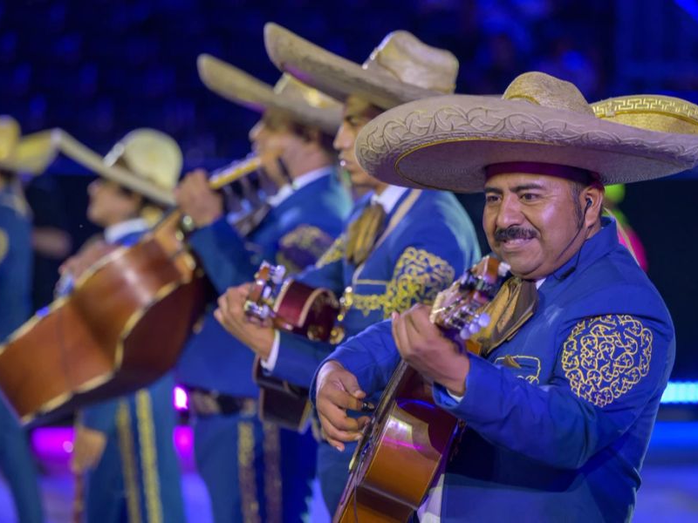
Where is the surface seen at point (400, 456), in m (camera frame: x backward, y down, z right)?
(-3.57, 0.31, 0.08)

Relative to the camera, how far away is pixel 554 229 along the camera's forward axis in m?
3.63

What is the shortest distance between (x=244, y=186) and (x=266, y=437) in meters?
0.78

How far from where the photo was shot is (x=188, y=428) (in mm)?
15834

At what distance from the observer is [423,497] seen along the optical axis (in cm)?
357

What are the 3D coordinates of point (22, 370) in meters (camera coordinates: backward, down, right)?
(-7.43, 0.36, -1.09)

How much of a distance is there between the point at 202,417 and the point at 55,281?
7743mm

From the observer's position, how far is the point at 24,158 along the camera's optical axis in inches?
425

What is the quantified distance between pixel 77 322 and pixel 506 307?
366 centimetres

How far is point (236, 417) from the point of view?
22.7ft

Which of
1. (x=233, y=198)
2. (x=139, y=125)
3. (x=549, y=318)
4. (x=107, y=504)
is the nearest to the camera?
(x=549, y=318)

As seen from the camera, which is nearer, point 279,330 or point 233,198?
point 279,330

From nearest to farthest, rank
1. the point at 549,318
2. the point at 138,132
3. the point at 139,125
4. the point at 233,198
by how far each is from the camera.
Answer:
the point at 549,318
the point at 233,198
the point at 138,132
the point at 139,125

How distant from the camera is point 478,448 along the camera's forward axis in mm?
3741

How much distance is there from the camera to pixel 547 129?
3.38 meters

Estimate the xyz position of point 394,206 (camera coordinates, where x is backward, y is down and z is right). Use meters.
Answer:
(-5.62, -0.14, 0.12)

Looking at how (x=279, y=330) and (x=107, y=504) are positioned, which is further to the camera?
(x=107, y=504)

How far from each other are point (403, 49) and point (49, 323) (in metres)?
2.09

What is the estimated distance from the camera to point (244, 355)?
7007 millimetres

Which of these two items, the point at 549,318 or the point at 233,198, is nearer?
the point at 549,318

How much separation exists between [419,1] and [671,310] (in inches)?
158

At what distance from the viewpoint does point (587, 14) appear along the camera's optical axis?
56.9 feet

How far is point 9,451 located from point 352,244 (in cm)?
419
